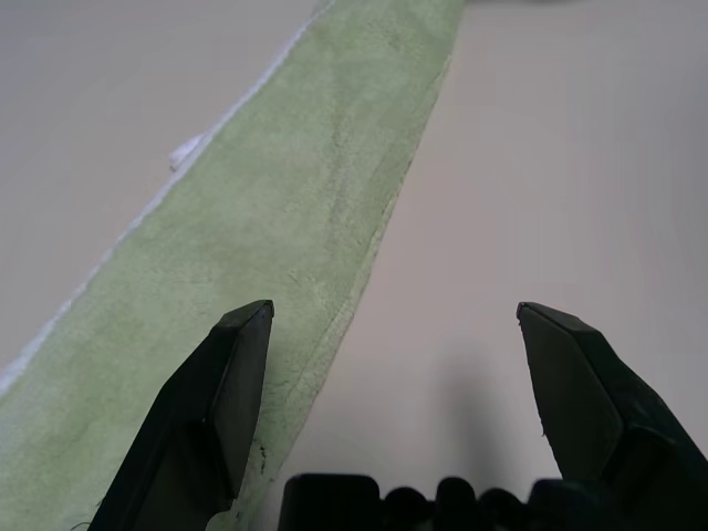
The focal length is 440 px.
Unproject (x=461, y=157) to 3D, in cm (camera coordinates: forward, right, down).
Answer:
(24.0, 6.0, -6.3)

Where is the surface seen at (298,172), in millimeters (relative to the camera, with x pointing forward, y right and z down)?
(230, -29, -53)

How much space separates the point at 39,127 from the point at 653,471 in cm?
37.0

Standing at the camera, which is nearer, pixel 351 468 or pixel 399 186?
pixel 351 468

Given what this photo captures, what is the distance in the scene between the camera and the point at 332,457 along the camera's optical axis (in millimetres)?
154

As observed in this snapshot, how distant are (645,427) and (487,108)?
23.4 centimetres

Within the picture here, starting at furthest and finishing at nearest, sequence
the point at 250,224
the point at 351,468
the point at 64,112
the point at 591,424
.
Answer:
1. the point at 64,112
2. the point at 250,224
3. the point at 351,468
4. the point at 591,424

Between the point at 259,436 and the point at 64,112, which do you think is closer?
the point at 259,436

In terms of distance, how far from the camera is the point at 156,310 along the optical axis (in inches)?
7.18

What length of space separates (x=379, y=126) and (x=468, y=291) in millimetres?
113

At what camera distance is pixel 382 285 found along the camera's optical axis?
0.195 meters

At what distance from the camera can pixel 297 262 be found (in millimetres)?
195

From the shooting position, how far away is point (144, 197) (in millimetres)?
240

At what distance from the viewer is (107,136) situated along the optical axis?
0.919ft

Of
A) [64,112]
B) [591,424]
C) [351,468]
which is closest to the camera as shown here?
[591,424]

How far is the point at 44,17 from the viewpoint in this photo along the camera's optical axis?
16.09 inches

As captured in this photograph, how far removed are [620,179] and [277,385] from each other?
195mm

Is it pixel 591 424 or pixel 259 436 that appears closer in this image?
pixel 591 424

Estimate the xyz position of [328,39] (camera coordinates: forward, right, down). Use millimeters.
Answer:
(305, -18, -165)

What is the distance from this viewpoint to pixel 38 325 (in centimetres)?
19.5

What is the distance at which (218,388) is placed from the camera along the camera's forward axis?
3.11 inches

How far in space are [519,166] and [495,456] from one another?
0.494ft
